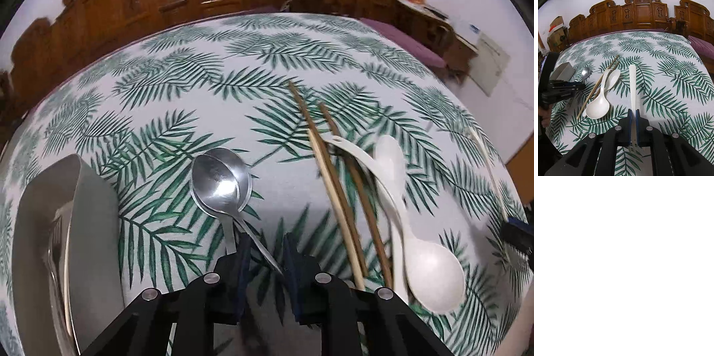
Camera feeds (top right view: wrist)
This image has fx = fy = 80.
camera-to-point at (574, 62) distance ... 16.2 inches
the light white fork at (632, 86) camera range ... 5.4 inches
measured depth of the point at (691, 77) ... 7.7 inches
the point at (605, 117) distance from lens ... 6.9 inches
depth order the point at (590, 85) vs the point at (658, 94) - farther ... the point at (590, 85)
